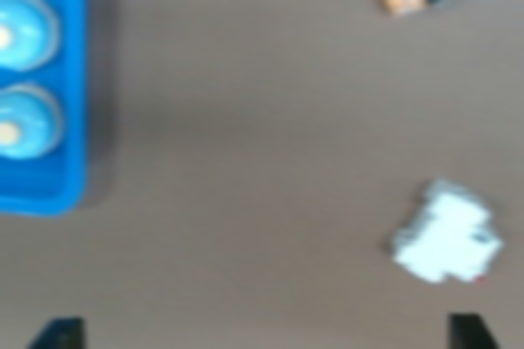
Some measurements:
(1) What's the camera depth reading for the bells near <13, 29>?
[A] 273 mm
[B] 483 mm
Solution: B
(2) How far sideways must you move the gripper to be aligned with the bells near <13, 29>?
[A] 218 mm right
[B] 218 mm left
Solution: B
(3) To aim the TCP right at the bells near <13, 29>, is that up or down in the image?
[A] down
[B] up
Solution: B
